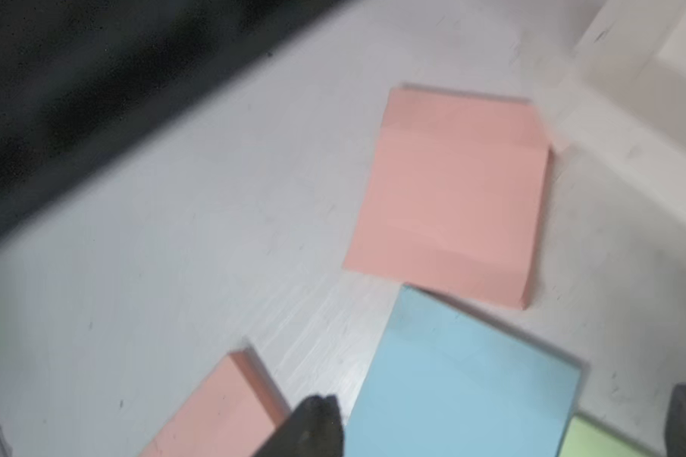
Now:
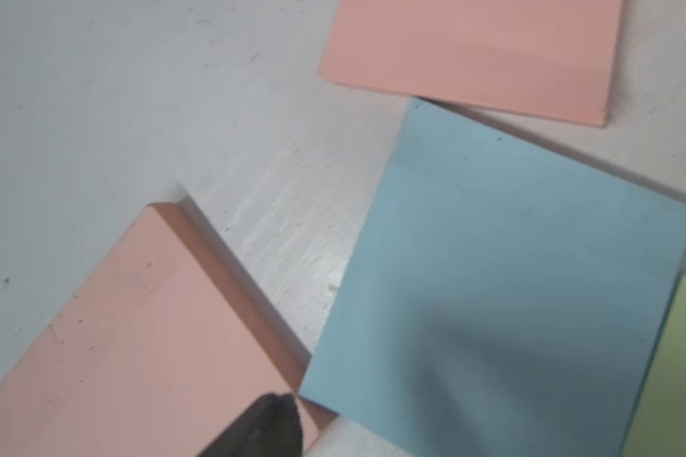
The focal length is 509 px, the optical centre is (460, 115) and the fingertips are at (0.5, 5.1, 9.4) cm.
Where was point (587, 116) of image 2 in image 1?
[513, 302]
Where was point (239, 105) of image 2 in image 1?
[289, 282]
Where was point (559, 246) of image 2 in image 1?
[493, 394]
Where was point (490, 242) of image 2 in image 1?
[449, 389]
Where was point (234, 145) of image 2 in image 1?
[284, 311]
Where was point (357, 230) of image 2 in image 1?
[363, 375]
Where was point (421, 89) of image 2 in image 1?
[408, 278]
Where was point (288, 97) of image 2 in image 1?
[322, 277]
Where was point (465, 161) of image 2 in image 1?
[434, 331]
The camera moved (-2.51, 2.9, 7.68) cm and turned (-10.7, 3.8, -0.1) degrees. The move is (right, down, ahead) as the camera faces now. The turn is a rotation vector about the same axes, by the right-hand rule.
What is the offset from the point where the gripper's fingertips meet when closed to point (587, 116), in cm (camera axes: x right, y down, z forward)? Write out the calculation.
Match in image 1: (513, 302)
Lens distortion: small
With the camera's turn undone = (513, 302) rotated by (10.7, -3.8, 0.1) degrees = (477, 199)
Parallax in x = 477 - 587 = -110 px
Pixels from centre = 477 - 460 = 17 px
Depth = (focal length * move right - pixels from centre * move ahead) / parallax = (509 * (-2.51) - 17 * 7.68) / (-110) = (-1277.59 - 130.56) / (-110) = -1408.15 / (-110) = 12.8 cm
Right of the camera = (x - centre x) * depth / focal length = (587 - 460) * 12.8 / 509 = 3.2 cm
Down from the camera = (y - centre y) * depth / focal length = (116 - 115) * 12.8 / 509 = 0.0 cm
From the fingertips = (right, down, depth) - fingertips = (3.2, 0.0, 12.8) - (0.5, 5.1, 9.4) = (2.7, -5.1, 3.4) cm
Between the fingers? no
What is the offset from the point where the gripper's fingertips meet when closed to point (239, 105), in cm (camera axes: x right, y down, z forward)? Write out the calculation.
Match in image 1: (289, 282)
Lens distortion: small, but non-square pixels can throw off triangulation
Depth ≈ 15.0 cm
Right of the camera = (x - centre x) * depth / focal length = (239 - 460) * 15.0 / 509 = -6.5 cm
Down from the camera = (y - centre y) * depth / focal length = (105 - 115) * 15.0 / 509 = -0.3 cm
From the fingertips = (right, down, depth) - fingertips = (-6.5, -0.3, 15.0) - (0.5, 5.1, 9.4) = (-7.0, -5.4, 5.6) cm
Between the fingers? no
